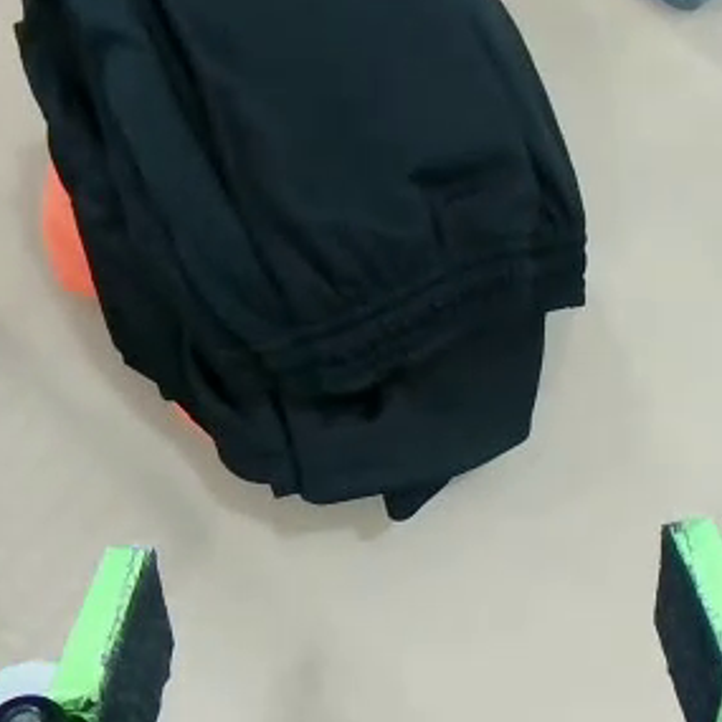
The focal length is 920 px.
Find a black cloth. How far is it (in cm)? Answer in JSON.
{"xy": [310, 148], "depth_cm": 30.4}
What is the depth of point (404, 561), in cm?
42.1
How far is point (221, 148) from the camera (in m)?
0.294
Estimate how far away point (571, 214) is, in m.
0.377
